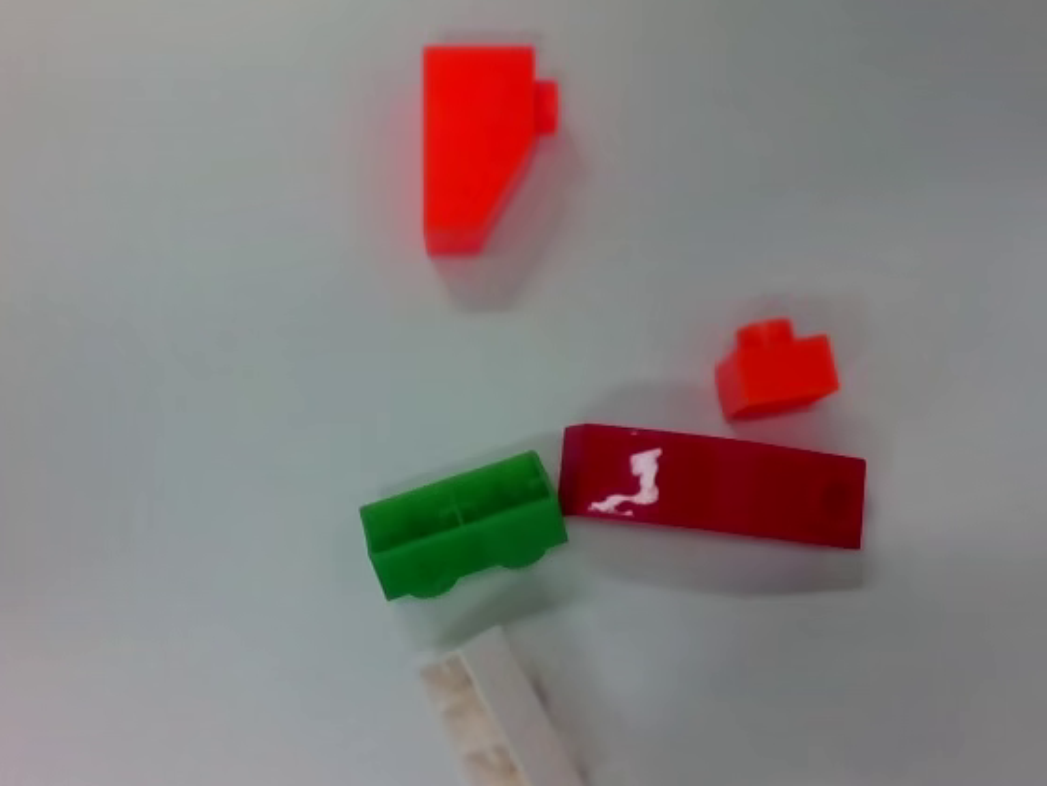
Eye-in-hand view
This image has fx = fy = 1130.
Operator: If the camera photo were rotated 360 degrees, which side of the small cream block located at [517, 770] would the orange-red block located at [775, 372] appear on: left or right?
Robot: Right.
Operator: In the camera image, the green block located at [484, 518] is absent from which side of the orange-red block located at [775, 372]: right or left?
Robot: Right.
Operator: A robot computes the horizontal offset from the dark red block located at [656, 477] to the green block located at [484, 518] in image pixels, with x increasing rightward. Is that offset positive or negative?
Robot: Negative.
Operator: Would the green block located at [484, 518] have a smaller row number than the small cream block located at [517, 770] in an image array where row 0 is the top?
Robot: Yes.
